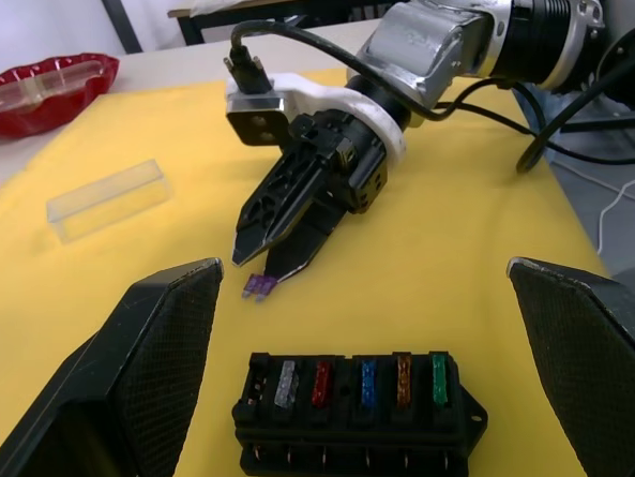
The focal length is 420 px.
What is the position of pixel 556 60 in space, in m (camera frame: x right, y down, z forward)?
(0.164, -0.122, 0.284)

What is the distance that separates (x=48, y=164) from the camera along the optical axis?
0.472 m

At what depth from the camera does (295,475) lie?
17.5cm

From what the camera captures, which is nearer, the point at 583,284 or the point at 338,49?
the point at 583,284

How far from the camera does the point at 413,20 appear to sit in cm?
26.5

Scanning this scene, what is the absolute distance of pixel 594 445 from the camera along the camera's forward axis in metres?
0.069

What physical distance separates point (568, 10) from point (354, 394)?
28.1 cm

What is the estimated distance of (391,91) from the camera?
0.249 meters

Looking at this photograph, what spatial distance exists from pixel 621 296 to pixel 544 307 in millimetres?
17

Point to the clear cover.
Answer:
(108, 198)

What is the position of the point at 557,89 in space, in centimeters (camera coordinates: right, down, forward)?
(17.6, -10.9, 30.5)

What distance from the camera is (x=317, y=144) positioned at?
0.797 feet

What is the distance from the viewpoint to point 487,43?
0.282 meters

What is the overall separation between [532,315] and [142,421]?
78mm

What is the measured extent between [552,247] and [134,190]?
0.312m

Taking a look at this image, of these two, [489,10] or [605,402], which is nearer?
[605,402]

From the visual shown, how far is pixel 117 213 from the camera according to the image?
1.171 feet

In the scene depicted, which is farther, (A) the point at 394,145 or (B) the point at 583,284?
(A) the point at 394,145
